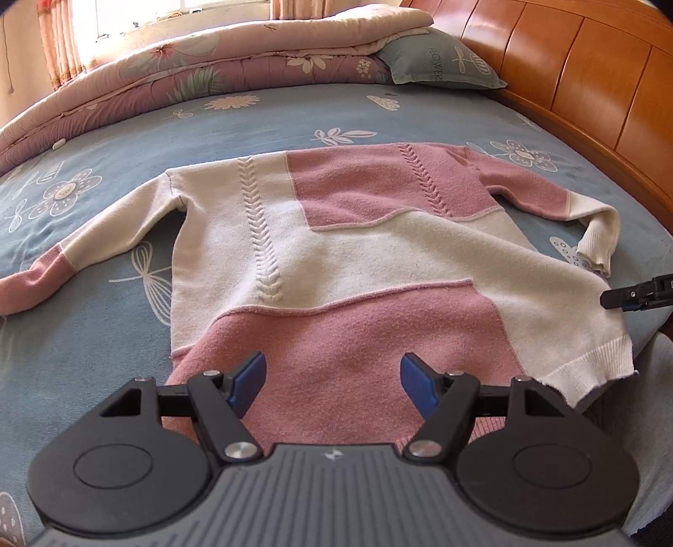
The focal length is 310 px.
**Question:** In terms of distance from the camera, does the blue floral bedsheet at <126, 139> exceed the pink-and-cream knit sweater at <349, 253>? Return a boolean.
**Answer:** True

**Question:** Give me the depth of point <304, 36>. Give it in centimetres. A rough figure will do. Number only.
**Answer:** 73

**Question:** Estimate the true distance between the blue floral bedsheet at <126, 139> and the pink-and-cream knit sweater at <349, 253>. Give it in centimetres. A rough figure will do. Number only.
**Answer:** 63

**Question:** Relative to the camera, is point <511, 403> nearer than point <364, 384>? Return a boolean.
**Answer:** True

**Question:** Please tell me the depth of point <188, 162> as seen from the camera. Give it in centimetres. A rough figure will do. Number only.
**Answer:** 45

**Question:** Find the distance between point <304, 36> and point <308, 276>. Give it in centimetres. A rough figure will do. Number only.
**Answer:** 88

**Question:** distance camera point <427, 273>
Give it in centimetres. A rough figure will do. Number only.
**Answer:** 29

